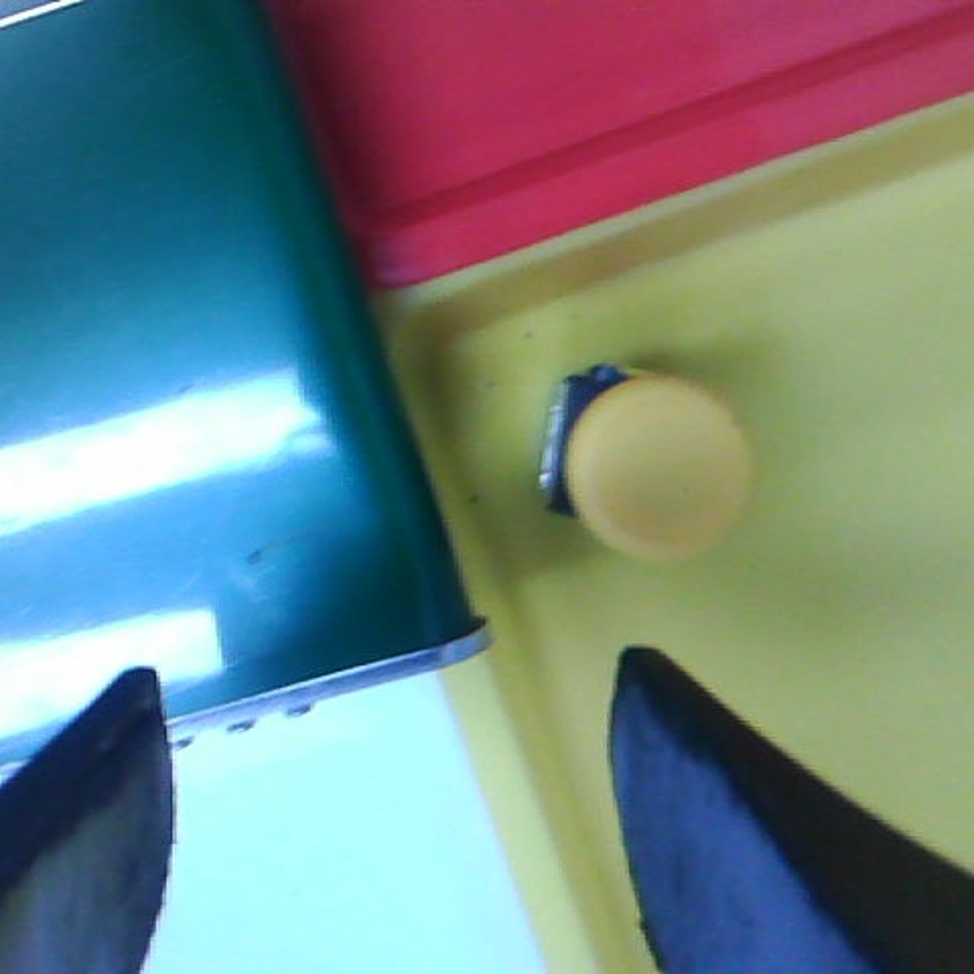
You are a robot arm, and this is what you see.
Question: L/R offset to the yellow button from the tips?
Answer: Relative to the jaws, the side-to-side position of the yellow button is 0.052m to the right.

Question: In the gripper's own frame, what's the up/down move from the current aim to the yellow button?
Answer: In the wrist view, the vertical jog that puts the tool tip in line with the yellow button is 0.002m up.

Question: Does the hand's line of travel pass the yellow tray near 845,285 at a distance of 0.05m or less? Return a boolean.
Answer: False

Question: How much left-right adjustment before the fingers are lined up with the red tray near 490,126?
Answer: To line the gripper up with the red tray near 490,126, it needs to move 0.025m to the right.

